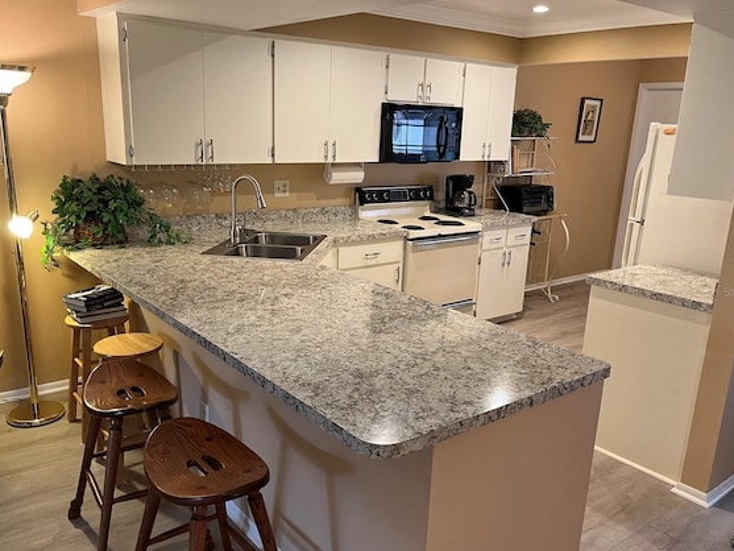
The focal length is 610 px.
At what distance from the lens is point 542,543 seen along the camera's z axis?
6.38 ft

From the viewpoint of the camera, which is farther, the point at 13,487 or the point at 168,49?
the point at 168,49

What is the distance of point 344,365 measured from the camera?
70.0 inches

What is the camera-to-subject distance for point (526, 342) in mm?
2021

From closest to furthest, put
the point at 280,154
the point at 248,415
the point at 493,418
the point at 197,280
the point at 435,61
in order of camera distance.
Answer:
the point at 493,418 → the point at 248,415 → the point at 197,280 → the point at 280,154 → the point at 435,61

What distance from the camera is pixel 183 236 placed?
3.55 metres

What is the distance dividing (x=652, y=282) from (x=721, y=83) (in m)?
0.95

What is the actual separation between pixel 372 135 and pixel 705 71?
213cm

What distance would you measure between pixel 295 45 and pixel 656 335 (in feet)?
8.60

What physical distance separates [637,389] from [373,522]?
1899mm

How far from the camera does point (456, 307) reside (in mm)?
4764

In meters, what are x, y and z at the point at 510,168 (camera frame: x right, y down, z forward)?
(1.26, -0.95, 5.43)

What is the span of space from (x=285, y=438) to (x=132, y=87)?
215cm

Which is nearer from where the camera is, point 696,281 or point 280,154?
point 696,281

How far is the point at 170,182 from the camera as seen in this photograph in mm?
3766

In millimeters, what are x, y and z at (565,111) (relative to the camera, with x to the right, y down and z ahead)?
(1926, -1589, 6000)

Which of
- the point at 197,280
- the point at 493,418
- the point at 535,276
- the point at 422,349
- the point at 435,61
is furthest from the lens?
the point at 535,276

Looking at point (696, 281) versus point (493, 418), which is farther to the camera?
point (696, 281)

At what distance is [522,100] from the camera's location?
5675 millimetres

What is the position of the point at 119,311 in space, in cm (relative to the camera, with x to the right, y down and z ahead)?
(-123, 18, 299)

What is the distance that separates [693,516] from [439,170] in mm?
3239

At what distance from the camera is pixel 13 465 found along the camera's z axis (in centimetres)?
282

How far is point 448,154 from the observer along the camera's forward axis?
15.6 ft
